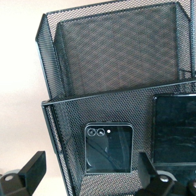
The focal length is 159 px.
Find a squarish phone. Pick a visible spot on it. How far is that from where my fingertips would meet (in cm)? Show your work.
Where the fingertips would meet: at (93, 156), depth ~ 16.4 cm
Squarish phone: at (109, 149), depth ~ 24.6 cm
Ahead = object depth - fingertip depth = 24.6 - 16.4 = 8.2 cm
Right of the fingertips ~ 1.9 cm
Down from the fingertips ~ 1.9 cm
Total distance = sqrt(ahead**2 + right**2 + down**2) = sqrt(8.2**2 + 1.9**2 + 1.9**2) = 8.6 cm
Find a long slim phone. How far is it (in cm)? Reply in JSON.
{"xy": [178, 129], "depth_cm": 23.1}
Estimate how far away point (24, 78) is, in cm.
35.8
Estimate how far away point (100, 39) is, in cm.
33.4
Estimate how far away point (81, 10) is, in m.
0.29
